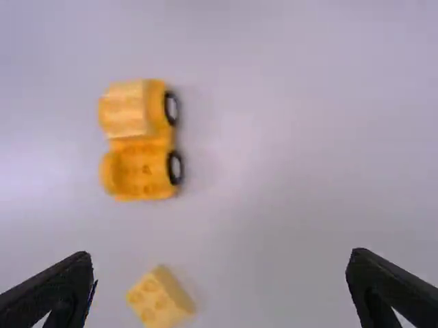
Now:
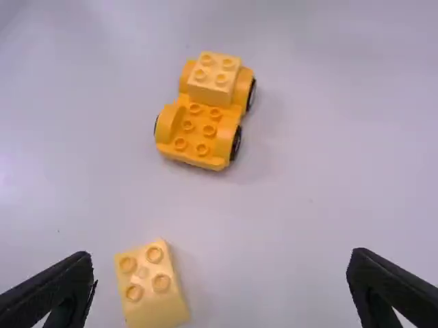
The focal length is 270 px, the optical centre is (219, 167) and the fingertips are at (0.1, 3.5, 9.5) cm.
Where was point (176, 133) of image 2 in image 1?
[122, 183]
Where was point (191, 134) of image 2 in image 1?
[135, 176]
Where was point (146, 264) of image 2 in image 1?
[147, 294]
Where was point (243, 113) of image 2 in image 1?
[172, 132]
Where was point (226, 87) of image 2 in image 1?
[141, 127]
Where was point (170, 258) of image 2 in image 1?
[161, 284]
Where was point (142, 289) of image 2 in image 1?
[151, 310]
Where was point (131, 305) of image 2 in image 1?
[148, 322]
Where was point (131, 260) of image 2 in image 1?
[137, 294]
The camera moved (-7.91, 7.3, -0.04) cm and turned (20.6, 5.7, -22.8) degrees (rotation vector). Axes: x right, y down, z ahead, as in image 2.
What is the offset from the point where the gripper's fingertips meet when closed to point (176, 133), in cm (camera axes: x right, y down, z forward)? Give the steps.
Match in image 1: (122, 183)
Lens distortion: small
Corrected for the turn = (122, 183) rotated by (-20.6, -5.7, 22.8) degrees = (65, 236)
Parallax in x = 65 − 176 = -111 px
Pixels from centre = 65 − 219 = -154 px
Depth = (focal length × move right − pixels from centre × move ahead) / parallax = (270 × (-7.91) − (-154) × (-0.04)) / (-111) = (-2135.7 − 6.16) / (-111) = -2141.86 / (-111) = 19.3 cm
Right of the camera = (x − centre x) × depth / focal length = (176 − 219) × 19.3 / 270 = -3.1 cm
Down from the camera = (y − centre y) × depth / focal length = (133 − 167) × 19.3 / 270 = -2.4 cm
From the fingertips = (right, down, depth) − fingertips = (-3.1, -2.4, 19.3) − (0.1, 3.5, 9.5) = (-3.2, -5.9, 9.8) cm
Between the fingers? no
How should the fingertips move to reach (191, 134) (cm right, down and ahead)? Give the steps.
Match in image 1: (135, 176)
Lens distortion: small
Corrected for the turn = (135, 176) rotated by (-20.6, -5.7, 22.8) degrees = (82, 235)
Parallax in x = 82 − 191 = -109 px
Pixels from centre = 82 − 219 = -137 px
Depth = (focal length × move right − pixels from centre × move ahead) / parallax = (270 × (-7.91) − (-137) × (-0.04)) / (-109) = (-2135.7 − 5.48) / (-109) = -2141.18 / (-109) = 19.6 cm
Right of the camera = (x − centre x) × depth / focal length = (191 − 219) × 19.6 / 270 = -2.0 cm
Down from the camera = (y − centre y) × depth / focal length = (134 − 167) × 19.6 / 270 = -2.4 cm
From the fingertips = (right, down, depth) − fingertips = (-2.0, -2.4, 19.6) − (0.1, 3.5, 9.5) = (-2.1, -5.9, 10.1) cm
Between the fingers? no
